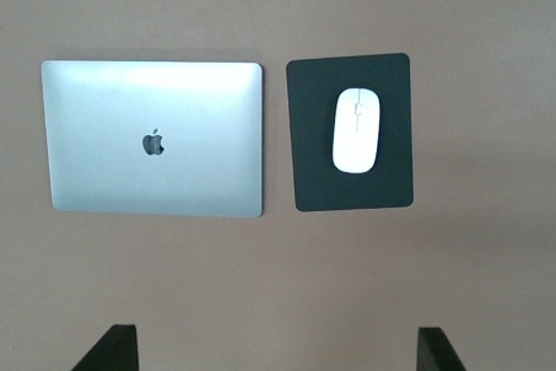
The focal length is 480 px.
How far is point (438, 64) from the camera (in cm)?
62.9
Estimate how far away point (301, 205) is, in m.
0.671
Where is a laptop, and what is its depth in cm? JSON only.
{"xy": [149, 136], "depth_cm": 65.3}
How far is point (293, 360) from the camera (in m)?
0.715
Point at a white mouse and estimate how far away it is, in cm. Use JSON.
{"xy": [356, 127], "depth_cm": 62.5}
